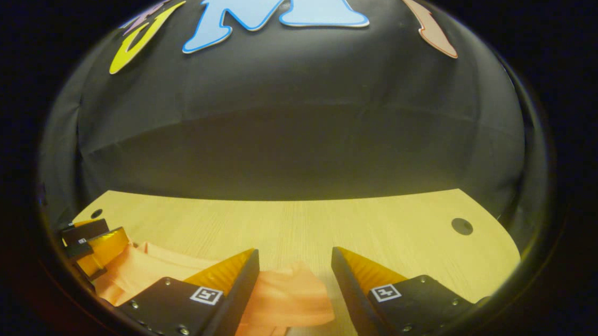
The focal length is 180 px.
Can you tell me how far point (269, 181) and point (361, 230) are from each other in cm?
19.7

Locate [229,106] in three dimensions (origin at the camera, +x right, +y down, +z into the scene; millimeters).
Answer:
(-122, -127, 266)

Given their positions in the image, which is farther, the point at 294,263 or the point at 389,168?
the point at 389,168

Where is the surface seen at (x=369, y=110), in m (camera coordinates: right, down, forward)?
(0.123, -0.116, 0.266)

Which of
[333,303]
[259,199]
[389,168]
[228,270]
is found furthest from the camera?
[259,199]

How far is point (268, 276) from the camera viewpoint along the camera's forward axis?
0.523ft

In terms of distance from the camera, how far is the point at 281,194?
13.48 inches

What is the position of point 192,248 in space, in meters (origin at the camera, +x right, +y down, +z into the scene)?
(-0.165, 0.139, 0.195)

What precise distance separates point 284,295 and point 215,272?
9.5 cm

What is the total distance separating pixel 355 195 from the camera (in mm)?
342

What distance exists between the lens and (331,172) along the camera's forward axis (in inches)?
12.56

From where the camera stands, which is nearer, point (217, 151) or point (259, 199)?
point (217, 151)

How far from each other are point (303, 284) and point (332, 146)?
248 millimetres

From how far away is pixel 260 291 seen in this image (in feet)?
0.437

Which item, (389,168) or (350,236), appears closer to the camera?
(350,236)

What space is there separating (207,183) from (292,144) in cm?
21.3

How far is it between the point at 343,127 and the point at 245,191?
23.9 cm

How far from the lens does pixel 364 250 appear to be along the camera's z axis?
0.652ft

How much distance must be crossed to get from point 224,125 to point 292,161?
0.488ft

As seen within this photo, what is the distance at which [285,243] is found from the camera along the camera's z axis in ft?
0.734

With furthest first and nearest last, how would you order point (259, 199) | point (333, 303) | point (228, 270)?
point (259, 199) > point (333, 303) > point (228, 270)

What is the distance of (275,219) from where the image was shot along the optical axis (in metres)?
0.281

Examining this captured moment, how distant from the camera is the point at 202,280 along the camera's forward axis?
71 millimetres
